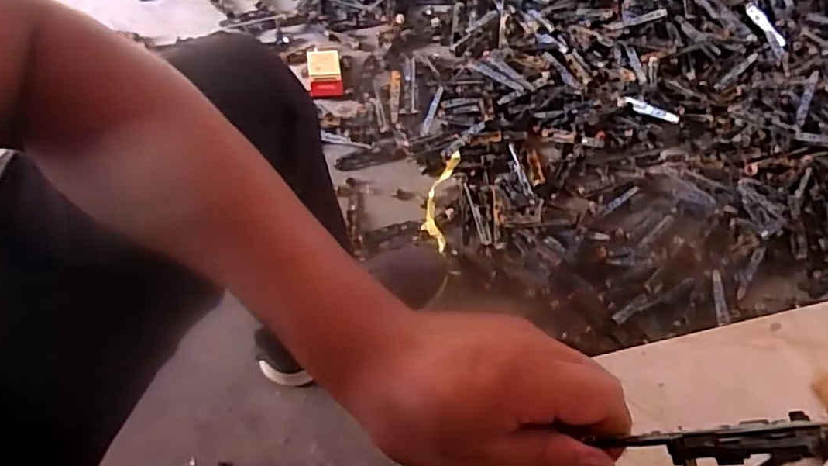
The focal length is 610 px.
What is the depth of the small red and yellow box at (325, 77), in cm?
110.4
